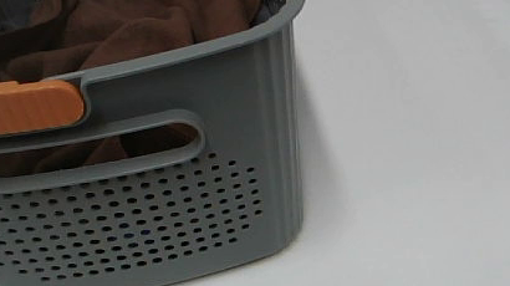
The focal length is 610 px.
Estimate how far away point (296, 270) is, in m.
0.45
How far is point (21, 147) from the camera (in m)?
0.31
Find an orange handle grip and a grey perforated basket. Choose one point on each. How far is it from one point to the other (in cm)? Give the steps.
Orange handle grip: pixel (1, 108), depth: about 28.4 cm
Grey perforated basket: pixel (138, 218), depth: about 37.8 cm
Difference across the image: about 6.0 cm
Depth difference = 37.8 - 28.4 = 9.4 cm
Total distance = sqrt(difference across the image^2 + depth difference^2) = sqrt(6.0^2 + 9.4^2) = 11.2 cm
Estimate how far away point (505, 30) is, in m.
0.64
